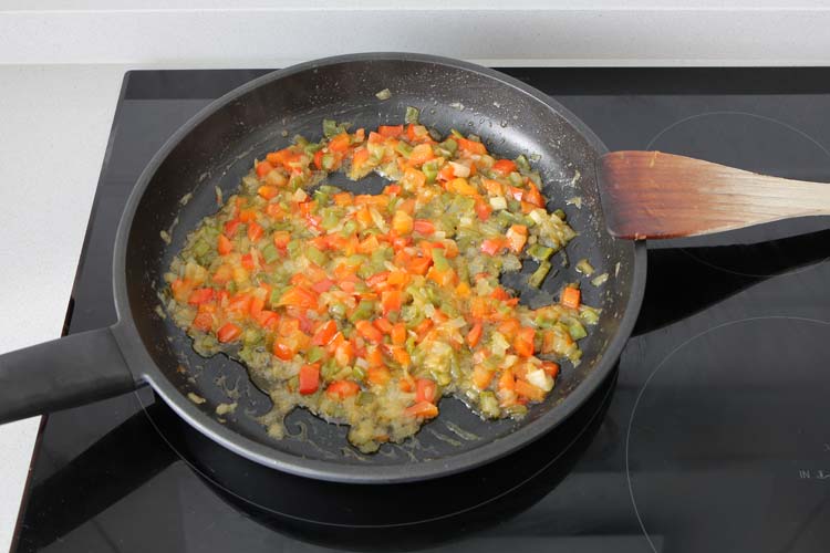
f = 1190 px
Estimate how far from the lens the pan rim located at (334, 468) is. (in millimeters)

~606mm

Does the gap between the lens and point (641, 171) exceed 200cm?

no

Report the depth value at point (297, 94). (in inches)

~31.2in

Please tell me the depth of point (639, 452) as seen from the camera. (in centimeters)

~65.9cm

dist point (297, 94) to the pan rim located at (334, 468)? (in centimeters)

~29.0cm

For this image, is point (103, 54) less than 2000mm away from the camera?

yes

